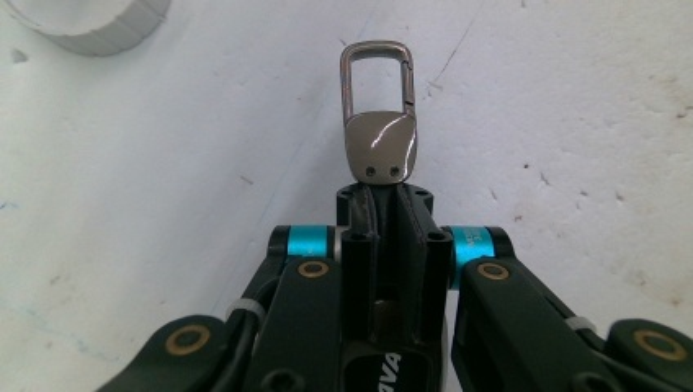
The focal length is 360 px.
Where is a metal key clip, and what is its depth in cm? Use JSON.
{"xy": [378, 131], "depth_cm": 8.6}
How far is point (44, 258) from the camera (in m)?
0.141
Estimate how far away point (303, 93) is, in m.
0.139
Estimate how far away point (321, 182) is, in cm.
13.9
